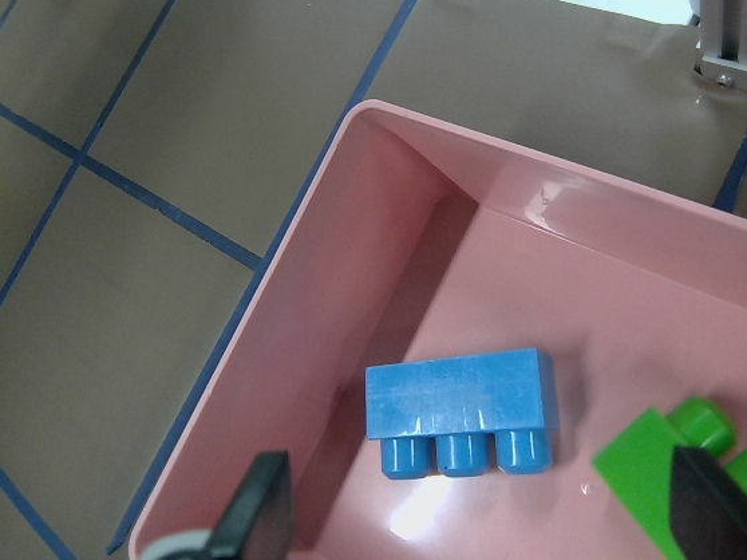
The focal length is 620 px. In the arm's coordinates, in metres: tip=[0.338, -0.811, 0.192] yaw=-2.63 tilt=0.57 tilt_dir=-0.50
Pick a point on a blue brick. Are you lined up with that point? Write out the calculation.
Blue brick: at (445, 405)
Where the gripper would land: (573, 466)
Error right in the picture ~ -0.056 m
Error up in the picture ~ 0.030 m
Picture right, in the arm's axes = (cos(yaw), sin(yaw)) = (cos(-2.63), sin(-2.63)) = (-0.872, -0.490)
Picture up, in the arm's axes = (-sin(yaw), cos(yaw)) = (0.490, -0.872)
Move = error right * picture right + error up * picture up = -0.056 * (-0.872, -0.490) + 0.030 * (0.490, -0.872) = (0.064, 0.001) m
Goal = tip + move = (0.338, -0.811) + (0.064, 0.001) = (0.402, -0.810) m
Distance to move = sqrt(0.064**2 + 0.001**2) = 0.064 m
Lined up (within 0.02 m)? 0.064 >= 0.02, so no
